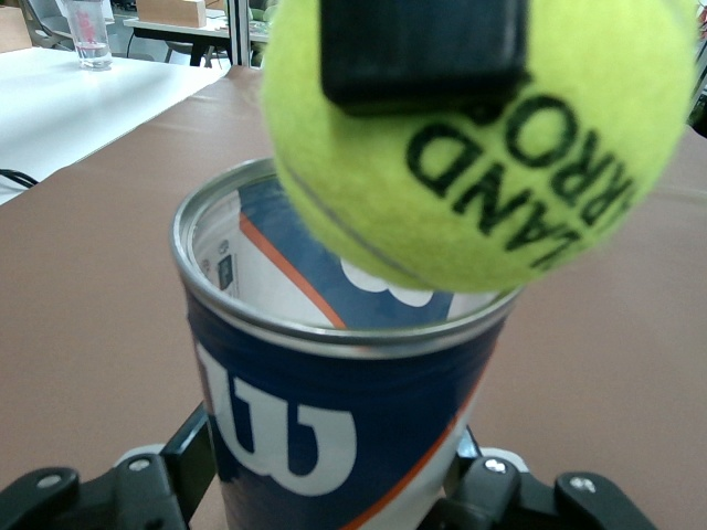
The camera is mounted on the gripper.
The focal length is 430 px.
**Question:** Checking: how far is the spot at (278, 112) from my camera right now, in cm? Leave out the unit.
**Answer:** 6.9

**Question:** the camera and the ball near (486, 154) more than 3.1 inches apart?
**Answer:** No.

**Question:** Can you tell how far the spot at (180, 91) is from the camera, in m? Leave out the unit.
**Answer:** 0.931

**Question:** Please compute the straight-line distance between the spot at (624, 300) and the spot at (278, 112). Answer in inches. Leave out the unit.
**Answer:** 18.2

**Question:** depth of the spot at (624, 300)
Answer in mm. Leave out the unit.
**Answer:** 430

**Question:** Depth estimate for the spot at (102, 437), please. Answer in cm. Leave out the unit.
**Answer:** 26.1

